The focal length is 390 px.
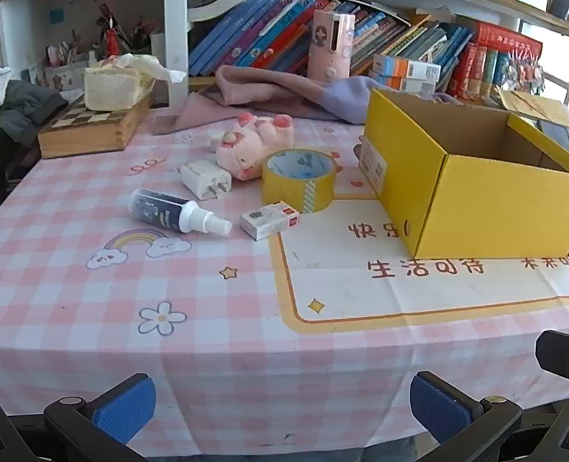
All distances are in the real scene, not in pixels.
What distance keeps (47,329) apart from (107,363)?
65 mm

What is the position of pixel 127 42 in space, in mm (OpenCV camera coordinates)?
(-371, -462, 818)

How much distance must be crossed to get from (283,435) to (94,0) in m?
1.071

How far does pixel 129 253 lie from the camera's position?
36.7 cm

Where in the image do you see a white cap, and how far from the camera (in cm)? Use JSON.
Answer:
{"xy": [206, 221], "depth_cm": 38.0}

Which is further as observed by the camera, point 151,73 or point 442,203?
point 151,73

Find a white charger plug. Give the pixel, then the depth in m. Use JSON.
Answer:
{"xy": [207, 179], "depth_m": 0.444}

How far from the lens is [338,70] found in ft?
2.442

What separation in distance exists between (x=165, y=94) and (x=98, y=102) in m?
0.207

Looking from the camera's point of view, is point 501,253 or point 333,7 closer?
point 501,253

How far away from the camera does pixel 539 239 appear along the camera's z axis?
0.392m

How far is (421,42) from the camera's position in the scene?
0.796 metres

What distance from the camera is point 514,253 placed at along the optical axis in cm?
40.1

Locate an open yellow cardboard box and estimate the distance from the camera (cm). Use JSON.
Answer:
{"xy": [487, 202], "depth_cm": 35.2}

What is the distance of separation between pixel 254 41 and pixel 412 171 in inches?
21.82

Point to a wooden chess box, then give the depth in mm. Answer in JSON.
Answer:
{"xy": [92, 128], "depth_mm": 539}

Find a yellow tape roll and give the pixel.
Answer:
(299, 180)

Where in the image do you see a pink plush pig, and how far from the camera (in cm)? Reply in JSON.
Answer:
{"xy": [251, 144], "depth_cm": 45.9}

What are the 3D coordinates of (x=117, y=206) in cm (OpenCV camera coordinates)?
(-19.7, -3.4, 43.8)

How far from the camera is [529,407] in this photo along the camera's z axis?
403 mm

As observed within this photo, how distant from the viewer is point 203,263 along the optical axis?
36.1 cm

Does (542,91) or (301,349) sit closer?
(301,349)

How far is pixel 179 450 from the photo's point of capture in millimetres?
370
